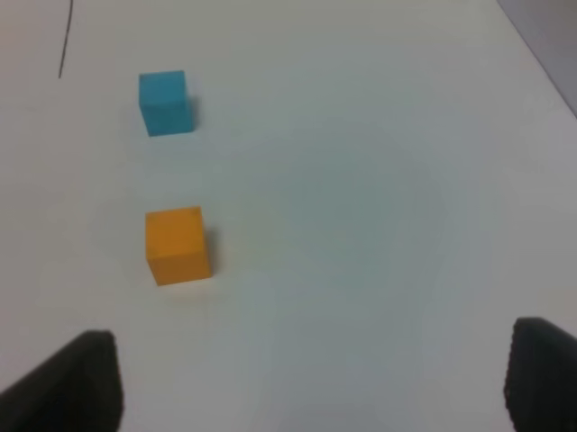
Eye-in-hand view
What depth would a depth sensor at the camera report for the surface at (107,248) (cm)? The surface at (107,248) appears at a camera distance of 42.3 cm.
What depth would a depth sensor at the camera report for the surface at (407,134) (cm)? The surface at (407,134) appears at a camera distance of 50.8 cm.
What depth would a depth sensor at the camera report for the surface at (451,267) (cm)? The surface at (451,267) appears at a camera distance of 41.7 cm.
What depth would a depth sensor at the camera report for the surface at (273,336) (cm)? The surface at (273,336) appears at a camera distance of 37.9 cm.
What depth would a depth sensor at the camera report for the surface at (352,190) (cm)? The surface at (352,190) appears at a camera distance of 46.4 cm.
What depth would a depth sensor at the camera report for the surface at (556,316) (cm)? The surface at (556,316) appears at a camera distance of 39.2 cm.
